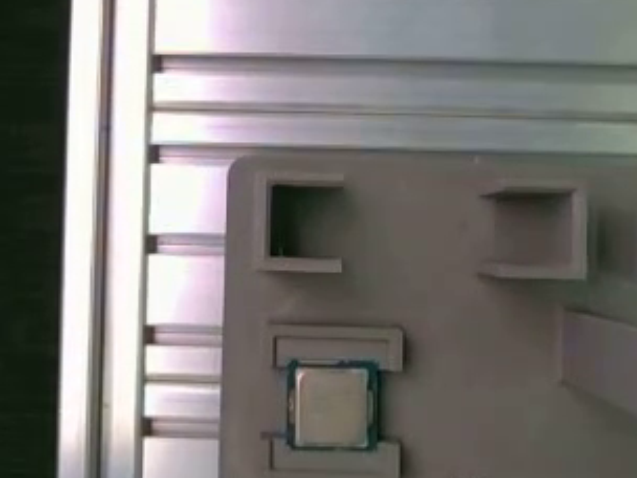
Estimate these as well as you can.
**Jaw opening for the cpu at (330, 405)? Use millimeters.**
37

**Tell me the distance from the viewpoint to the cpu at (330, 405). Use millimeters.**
341

